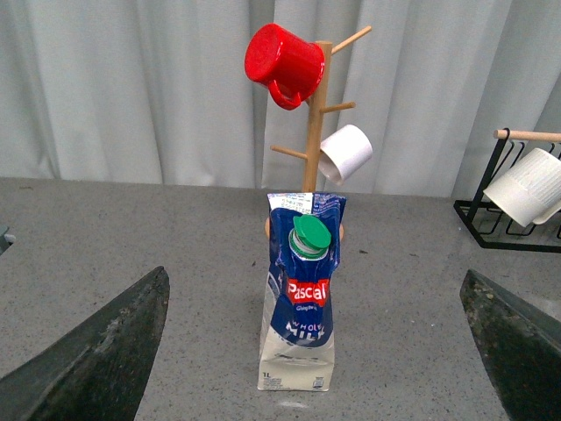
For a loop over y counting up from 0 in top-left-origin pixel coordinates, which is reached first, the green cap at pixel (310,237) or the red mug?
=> the red mug
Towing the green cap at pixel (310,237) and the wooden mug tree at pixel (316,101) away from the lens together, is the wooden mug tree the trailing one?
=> no
